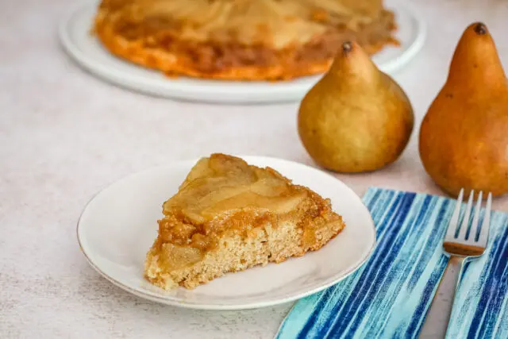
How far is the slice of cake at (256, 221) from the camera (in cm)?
67.6
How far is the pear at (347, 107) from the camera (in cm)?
77.3
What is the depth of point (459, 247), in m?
0.70
